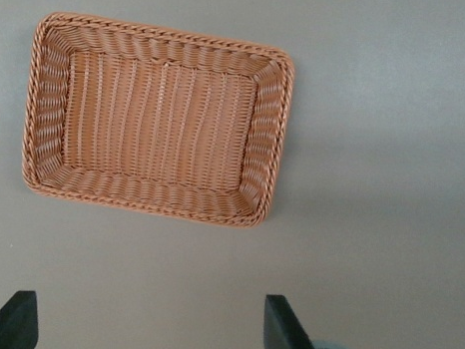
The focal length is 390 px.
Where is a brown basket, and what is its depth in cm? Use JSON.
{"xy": [151, 120], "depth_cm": 57.7}
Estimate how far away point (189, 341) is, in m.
0.634
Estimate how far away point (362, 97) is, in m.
0.570
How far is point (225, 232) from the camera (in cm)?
60.5
